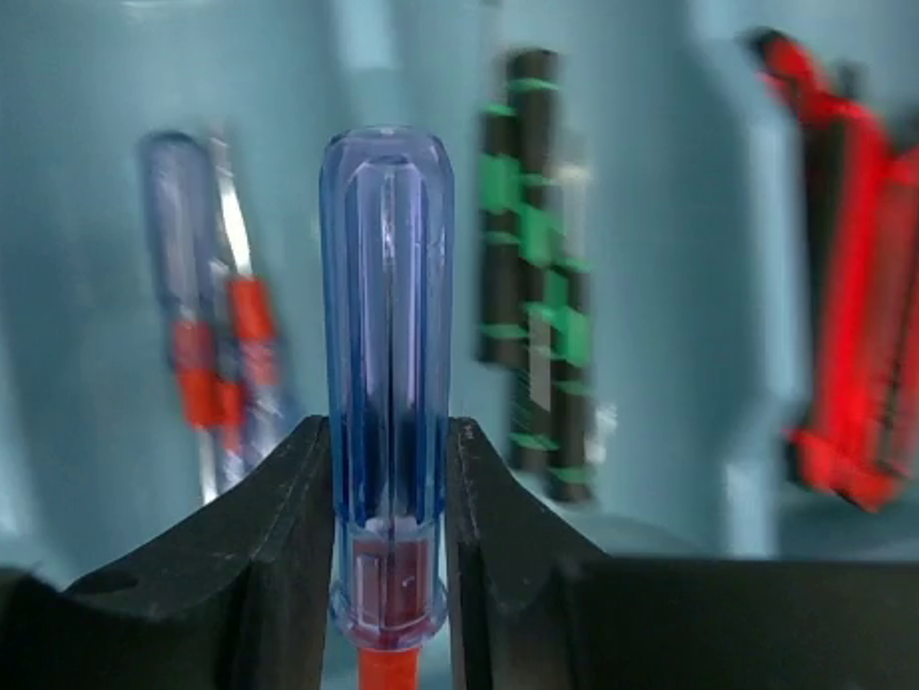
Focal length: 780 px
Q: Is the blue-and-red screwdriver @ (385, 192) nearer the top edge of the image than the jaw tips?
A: Yep
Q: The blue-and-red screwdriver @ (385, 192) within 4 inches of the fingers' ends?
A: Yep
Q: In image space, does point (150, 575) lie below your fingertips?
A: Yep
